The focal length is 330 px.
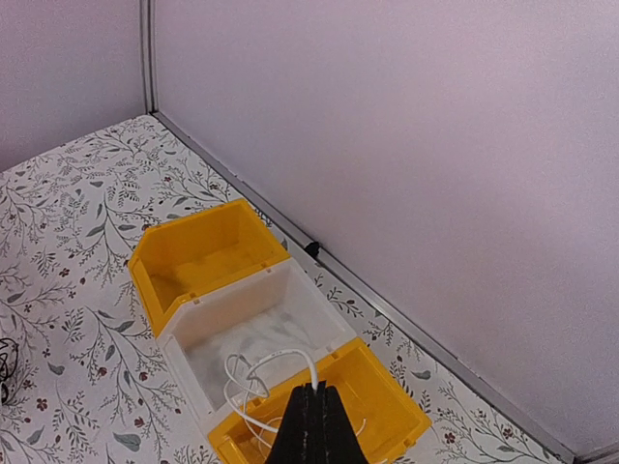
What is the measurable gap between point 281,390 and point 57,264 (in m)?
0.386

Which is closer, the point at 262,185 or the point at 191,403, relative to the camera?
the point at 191,403

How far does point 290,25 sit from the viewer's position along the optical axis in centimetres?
37.6

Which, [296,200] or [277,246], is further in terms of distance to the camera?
[296,200]

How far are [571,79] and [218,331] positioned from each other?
1.459 feet

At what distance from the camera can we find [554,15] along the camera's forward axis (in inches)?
6.98

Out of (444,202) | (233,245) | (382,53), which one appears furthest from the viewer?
(233,245)

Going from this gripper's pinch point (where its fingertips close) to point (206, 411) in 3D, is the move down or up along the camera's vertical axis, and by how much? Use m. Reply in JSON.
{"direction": "down", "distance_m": 0.123}

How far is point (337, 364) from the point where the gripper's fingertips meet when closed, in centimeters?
23.4

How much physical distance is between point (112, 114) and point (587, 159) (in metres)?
0.940

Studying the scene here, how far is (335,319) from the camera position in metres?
0.332

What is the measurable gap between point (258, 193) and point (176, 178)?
159 mm

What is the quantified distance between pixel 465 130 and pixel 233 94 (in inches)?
15.54

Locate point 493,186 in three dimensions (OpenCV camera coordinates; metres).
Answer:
(0.181, -0.043, 0.290)

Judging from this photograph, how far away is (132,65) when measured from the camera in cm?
67.4

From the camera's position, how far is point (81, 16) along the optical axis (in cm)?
50.1

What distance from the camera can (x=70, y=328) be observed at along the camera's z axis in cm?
33.3

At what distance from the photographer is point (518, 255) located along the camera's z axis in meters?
0.298

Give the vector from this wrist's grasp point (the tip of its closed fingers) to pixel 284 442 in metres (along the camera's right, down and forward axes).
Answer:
(-0.007, -0.005, -0.030)

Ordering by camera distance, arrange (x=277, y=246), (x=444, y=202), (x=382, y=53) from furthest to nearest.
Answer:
(x=277, y=246), (x=444, y=202), (x=382, y=53)

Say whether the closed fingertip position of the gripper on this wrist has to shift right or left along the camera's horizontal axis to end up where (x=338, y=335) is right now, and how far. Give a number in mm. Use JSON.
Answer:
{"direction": "right", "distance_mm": 28}

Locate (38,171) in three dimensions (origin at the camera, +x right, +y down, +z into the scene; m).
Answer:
(-0.578, -0.124, 0.526)

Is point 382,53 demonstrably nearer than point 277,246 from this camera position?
Yes

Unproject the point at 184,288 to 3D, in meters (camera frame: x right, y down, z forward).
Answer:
(-0.168, 0.078, 0.411)

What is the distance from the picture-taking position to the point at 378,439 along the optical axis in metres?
0.310

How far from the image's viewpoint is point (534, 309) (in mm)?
303

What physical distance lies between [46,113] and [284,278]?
708 mm
